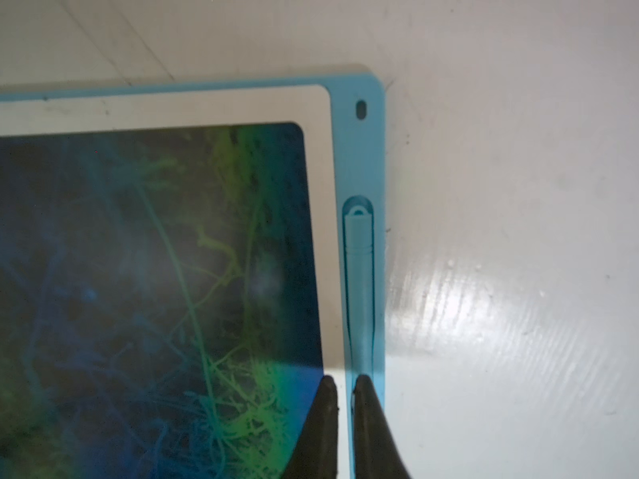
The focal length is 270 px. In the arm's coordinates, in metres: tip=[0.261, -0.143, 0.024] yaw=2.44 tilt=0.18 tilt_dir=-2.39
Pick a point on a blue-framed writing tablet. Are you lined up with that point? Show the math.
Blue-framed writing tablet: pixel (317, 186)
Going straight down, the gripper lands at: (346, 369)
Gap right in the picture ≈ -0.009 m
Gap up in the picture ≈ 0.067 m
Picture right, in the arm's axes = (cos(yaw), sin(yaw)) = (cos(2.44), sin(2.44)) = (-0.764, 0.645)
Picture up, in the arm's axes = (-sin(yaw), cos(yaw)) = (-0.645, -0.764)
Move = gap right × picture right + gap up × picture up = -0.009 × (-0.764, 0.645) + 0.067 × (-0.645, -0.764) = (-0.036, -0.057) m
New position = tip + move = (0.261, -0.143) + (-0.036, -0.057) = (0.225, -0.200) m
Distance to move = √((-0.036)² + (-0.057)²) = 0.067 m
Lined up (within 0.02 m)? 0.067 ≥ 0.02, so no
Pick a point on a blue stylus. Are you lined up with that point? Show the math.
Blue stylus: pixel (359, 282)
Going straight down, the gripper lands at: (346, 369)
Gap right in the picture ≈ 0.005 m
Gap up in the picture ≈ 0.036 m
Picture right, in the arm's axes = (cos(yaw), sin(yaw)) = (cos(2.44), sin(2.44)) = (-0.764, 0.645)
Picture up, in the arm's axes = (-sin(yaw), cos(yaw)) = (-0.645, -0.764)
Move = gap right × picture right + gap up × picture up = 0.005 × (-0.764, 0.645) + 0.036 × (-0.645, -0.764) = (-0.027, -0.024) m
New position = tip + move = (0.261, -0.143) + (-0.027, -0.024) = (0.234, -0.167) m
Distance to move = √((-0.027)² + (-0.024)²) = 0.036 m
Lined up (within 0.02 m)? 0.036 ≥ 0.02, so no
